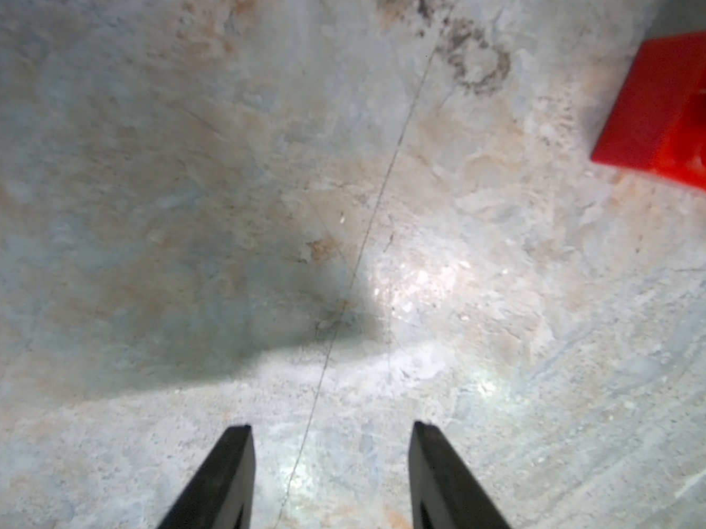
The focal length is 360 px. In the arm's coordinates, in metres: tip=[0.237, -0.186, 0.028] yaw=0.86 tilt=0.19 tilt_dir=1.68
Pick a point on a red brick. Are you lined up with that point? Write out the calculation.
Red brick: at (705, 110)
Spot straight below the gripper: (320, 380)
Gap right in the image ≈ 0.094 m
Gap up in the image ≈ 0.078 m
Image right, in the arm's axes = (cos(yaw), sin(yaw)) = (cos(0.86), sin(0.86)) = (0.652, 0.758)
Image up, in the arm's axes = (-sin(yaw), cos(yaw)) = (-0.758, 0.652)
Move = gap right × image right + gap up × image up = 0.094 × (0.652, 0.758) + 0.078 × (-0.758, 0.652) = (0.002, 0.122) m
Target = tip + move = (0.237, -0.186) + (0.002, 0.122) = (0.239, -0.064) m
Length of the move = √(0.002² + 0.122²) = 0.122 m
Lined up (within 0.02 m)? 0.122 ≥ 0.02, so no
